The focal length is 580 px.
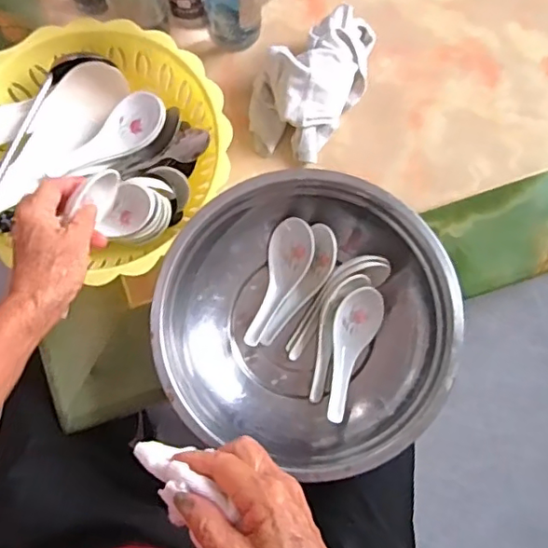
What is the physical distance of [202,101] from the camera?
554 millimetres

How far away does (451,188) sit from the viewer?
1.906 ft

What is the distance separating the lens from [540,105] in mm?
605

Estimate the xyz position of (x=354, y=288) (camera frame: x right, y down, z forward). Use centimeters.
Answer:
(7.5, 1.3, 53.7)

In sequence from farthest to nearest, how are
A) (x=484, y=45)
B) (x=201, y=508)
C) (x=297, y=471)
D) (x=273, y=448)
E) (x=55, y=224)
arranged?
(x=484, y=45), (x=273, y=448), (x=297, y=471), (x=55, y=224), (x=201, y=508)

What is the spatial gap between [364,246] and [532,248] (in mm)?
166

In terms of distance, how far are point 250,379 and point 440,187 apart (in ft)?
0.88

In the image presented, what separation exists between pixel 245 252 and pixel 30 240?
0.20 meters

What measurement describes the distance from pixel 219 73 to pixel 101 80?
12.5 centimetres

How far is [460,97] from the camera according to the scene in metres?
0.60

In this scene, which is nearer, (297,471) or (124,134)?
(297,471)

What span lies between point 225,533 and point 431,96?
0.47 m

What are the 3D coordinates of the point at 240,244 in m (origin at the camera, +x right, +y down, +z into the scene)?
(-0.031, -0.028, 0.547)

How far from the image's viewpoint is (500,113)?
0.60 meters

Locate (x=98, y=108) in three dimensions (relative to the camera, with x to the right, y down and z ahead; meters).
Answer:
(-0.169, -0.159, 0.555)

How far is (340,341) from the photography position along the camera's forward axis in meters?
0.55

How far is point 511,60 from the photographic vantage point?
609 mm

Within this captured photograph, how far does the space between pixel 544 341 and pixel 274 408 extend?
2.177ft

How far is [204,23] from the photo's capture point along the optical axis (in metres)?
0.62

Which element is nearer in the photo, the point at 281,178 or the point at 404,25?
the point at 281,178

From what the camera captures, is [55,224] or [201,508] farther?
[55,224]

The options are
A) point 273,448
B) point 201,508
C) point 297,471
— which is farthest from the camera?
point 273,448

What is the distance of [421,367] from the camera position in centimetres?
50.4
